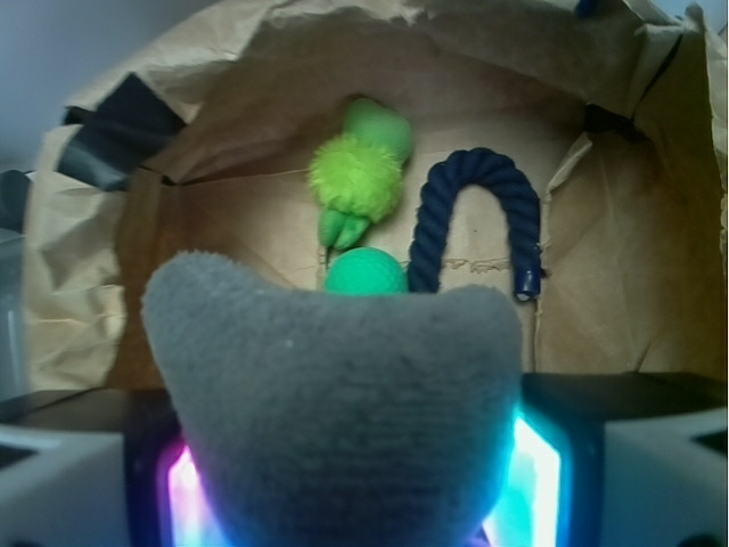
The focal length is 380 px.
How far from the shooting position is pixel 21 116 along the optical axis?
0.751 ft

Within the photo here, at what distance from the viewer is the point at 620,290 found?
0.622 ft

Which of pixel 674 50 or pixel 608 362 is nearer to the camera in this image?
pixel 674 50

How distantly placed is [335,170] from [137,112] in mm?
86

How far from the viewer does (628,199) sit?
185 mm

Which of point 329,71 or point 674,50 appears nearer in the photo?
point 674,50

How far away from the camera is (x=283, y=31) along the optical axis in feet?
0.440

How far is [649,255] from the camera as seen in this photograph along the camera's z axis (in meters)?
0.181

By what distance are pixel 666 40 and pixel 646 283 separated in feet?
0.423

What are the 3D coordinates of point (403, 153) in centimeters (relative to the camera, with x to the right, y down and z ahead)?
(2.9, -6.4, 19.1)

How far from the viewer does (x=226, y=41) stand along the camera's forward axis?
0.124 metres

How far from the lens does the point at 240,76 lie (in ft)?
0.500

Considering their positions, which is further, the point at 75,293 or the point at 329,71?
the point at 329,71

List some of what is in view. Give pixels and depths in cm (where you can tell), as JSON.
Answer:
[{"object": "lime fuzzy toy", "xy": [354, 177], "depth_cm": 17.4}, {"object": "dark navy rope", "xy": [473, 166]}, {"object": "gray animal", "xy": [341, 388]}, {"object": "green ball", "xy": [365, 275], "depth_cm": 16.9}]

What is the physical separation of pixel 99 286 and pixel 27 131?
7.52 inches

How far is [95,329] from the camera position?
0.391 ft

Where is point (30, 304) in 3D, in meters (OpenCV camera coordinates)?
(-0.110, 0.009, 0.123)

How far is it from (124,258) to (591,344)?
22.2 centimetres
